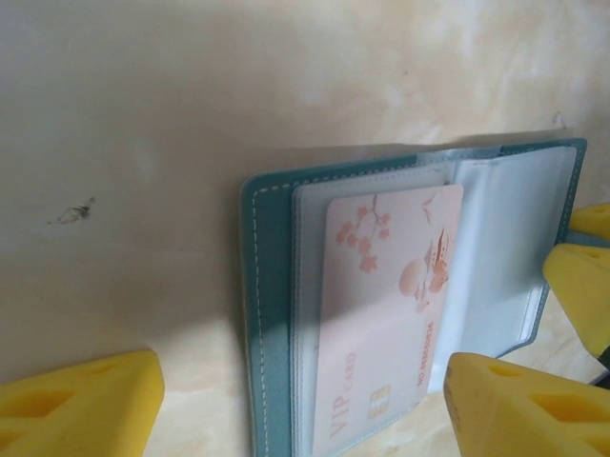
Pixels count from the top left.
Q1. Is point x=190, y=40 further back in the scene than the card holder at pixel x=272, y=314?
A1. Nope.

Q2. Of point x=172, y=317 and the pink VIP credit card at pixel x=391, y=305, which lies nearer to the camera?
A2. Point x=172, y=317.

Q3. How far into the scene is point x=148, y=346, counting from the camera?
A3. 9.0 centimetres.

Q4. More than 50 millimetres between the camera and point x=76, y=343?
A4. Yep.

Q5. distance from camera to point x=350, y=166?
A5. 9.9 centimetres.

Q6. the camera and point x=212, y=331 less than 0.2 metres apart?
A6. Yep.

